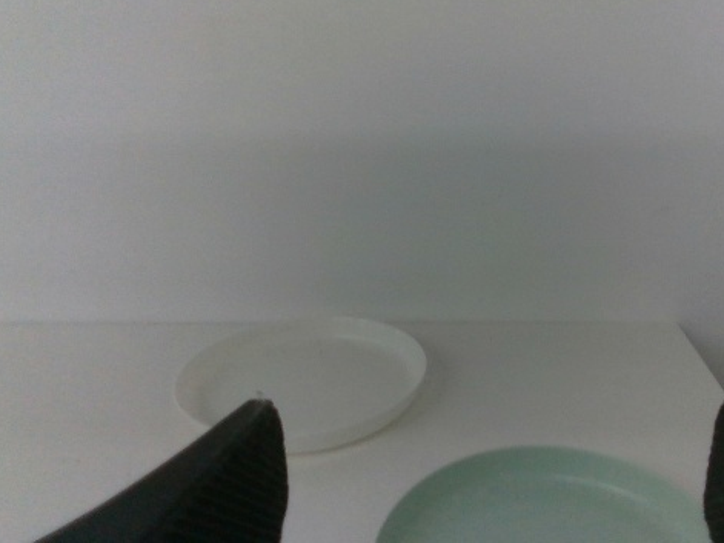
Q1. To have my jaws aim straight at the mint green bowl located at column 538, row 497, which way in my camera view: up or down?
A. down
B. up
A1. A.

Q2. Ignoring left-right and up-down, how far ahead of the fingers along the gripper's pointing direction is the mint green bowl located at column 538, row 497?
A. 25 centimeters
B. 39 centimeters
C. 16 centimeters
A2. A.

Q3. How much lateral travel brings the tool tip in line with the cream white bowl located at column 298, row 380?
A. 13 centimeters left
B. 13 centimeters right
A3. A.

